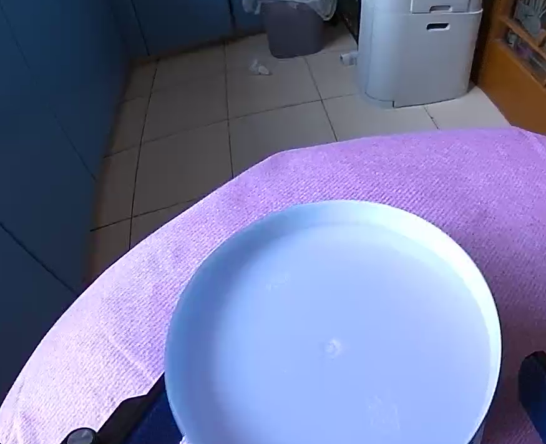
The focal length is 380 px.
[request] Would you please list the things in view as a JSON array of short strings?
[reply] ["pale round lid-like object", "purple cloth", "tiled floor", "blue panels", "dark grey bin with a liner", "light grey bin-like container", "brown wooden furniture", "dark gripper parts"]
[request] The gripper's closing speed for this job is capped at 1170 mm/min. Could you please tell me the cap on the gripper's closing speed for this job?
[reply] The closing speed is capped at 1170 mm/min.
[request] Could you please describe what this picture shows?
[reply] A pale, round, lid-like object is seen up close above a purple cloth, with a tiled floor, blue panels and some bins in the background.
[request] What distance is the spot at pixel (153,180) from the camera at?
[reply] 110.6 centimeters.
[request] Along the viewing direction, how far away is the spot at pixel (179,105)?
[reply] 130.3 centimeters.
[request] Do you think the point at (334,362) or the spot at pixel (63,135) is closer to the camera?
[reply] The point at (334,362).
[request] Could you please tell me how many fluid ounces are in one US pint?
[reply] 16 US fluid ounces
